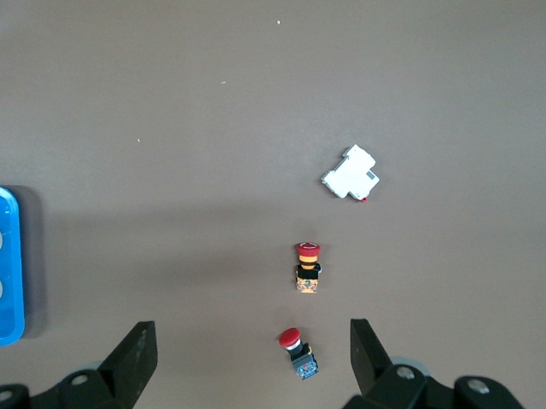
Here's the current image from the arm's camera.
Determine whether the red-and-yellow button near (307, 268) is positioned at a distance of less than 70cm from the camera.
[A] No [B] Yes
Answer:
B
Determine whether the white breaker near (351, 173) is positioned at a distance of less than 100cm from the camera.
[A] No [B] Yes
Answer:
B
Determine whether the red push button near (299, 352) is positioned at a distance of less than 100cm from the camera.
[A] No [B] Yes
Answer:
B
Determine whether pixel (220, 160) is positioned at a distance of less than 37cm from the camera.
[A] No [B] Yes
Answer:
A
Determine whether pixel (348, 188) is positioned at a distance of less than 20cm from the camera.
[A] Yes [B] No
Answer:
B
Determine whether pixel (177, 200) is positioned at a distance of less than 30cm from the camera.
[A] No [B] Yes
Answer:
A
